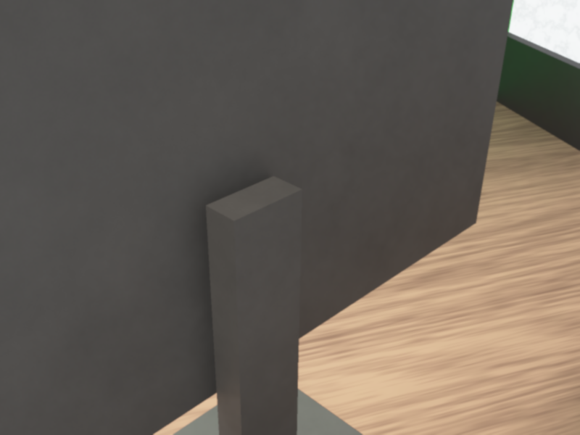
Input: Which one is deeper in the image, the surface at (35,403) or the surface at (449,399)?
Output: surface at (449,399)
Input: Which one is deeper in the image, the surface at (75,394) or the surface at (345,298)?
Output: surface at (345,298)
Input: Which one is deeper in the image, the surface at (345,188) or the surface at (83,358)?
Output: surface at (345,188)
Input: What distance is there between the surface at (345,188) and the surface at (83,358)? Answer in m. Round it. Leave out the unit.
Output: 0.22
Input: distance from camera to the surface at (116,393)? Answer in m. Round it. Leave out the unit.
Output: 0.41
